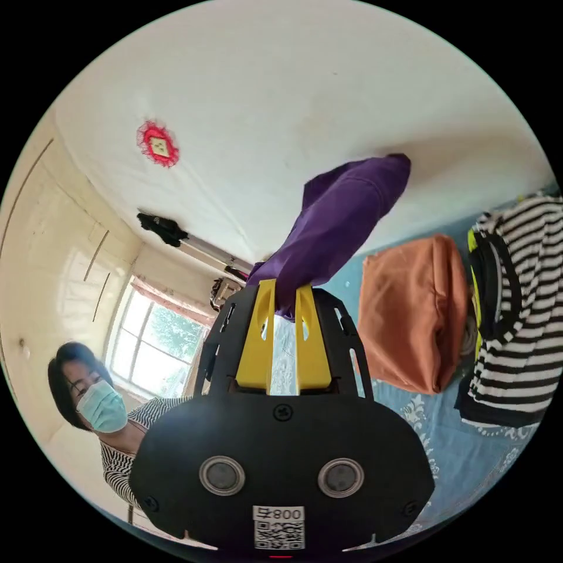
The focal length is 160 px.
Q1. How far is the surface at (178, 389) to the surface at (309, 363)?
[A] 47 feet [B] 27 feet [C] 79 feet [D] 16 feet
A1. [D]

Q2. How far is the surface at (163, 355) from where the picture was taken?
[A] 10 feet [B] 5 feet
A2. [A]

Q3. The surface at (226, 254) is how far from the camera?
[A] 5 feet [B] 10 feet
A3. [A]

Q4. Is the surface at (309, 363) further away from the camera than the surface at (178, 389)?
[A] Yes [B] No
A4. [B]

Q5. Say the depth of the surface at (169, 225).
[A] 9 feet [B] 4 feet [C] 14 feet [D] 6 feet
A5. [B]

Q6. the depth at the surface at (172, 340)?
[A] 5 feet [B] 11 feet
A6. [B]

